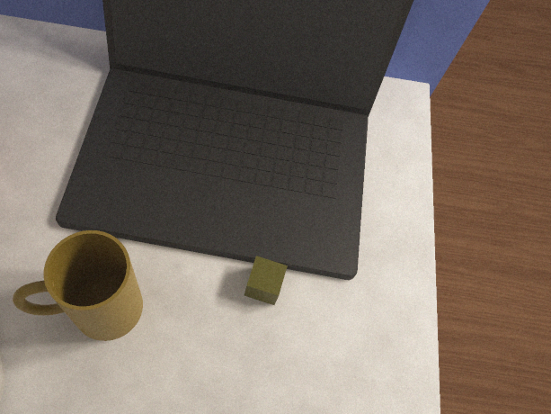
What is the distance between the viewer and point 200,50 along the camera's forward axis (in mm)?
603

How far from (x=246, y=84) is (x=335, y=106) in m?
0.113

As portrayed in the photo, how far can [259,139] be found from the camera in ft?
2.013

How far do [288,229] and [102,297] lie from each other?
0.673 feet

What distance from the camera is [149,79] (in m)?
0.634

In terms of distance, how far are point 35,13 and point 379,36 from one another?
17.16 inches

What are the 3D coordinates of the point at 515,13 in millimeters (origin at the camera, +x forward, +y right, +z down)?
(2113, 940, -761)

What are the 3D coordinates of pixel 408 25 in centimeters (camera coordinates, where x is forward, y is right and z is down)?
(62.3, 15.5, -21.2)

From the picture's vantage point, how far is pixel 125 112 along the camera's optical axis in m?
0.606

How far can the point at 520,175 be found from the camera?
1755 millimetres

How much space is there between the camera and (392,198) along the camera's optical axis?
61.6 cm

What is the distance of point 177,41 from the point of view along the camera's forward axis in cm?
59.7

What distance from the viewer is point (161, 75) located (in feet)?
2.083

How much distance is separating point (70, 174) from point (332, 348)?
343 millimetres
